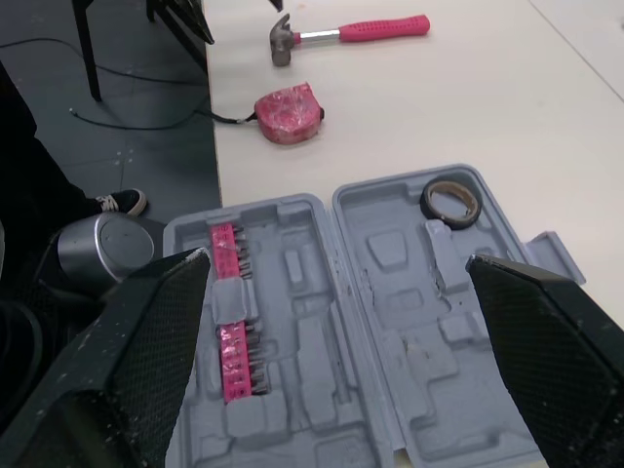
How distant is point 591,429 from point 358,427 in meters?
0.175

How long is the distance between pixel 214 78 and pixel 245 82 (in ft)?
0.117

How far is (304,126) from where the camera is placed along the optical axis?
0.336 metres

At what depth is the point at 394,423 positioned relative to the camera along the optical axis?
0.209 meters

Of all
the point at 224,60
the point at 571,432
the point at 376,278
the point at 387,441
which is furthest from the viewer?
the point at 224,60

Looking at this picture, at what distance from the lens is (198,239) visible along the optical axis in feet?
0.942

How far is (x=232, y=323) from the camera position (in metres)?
0.241

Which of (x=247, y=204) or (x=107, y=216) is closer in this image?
(x=247, y=204)

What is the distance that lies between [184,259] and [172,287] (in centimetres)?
1.4

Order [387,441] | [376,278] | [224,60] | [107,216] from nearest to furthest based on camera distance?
[387,441] → [376,278] → [107,216] → [224,60]

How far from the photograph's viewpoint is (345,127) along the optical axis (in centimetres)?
35.5

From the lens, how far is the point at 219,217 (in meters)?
0.284

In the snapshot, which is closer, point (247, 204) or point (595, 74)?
point (247, 204)

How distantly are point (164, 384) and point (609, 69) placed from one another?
1.673ft

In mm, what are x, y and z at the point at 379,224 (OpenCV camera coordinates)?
(51, -11, 288)

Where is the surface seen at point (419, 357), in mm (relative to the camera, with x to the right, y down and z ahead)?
(67, 73, 236)

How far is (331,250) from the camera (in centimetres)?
26.7

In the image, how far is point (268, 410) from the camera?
0.216m

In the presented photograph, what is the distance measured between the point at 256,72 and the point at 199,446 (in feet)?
1.148

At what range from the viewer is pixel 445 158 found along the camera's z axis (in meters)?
0.330

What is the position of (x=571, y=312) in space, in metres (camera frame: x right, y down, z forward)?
(0.044, 0.012, 0.064)

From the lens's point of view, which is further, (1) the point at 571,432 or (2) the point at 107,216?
(2) the point at 107,216

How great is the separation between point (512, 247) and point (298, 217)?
15.4cm
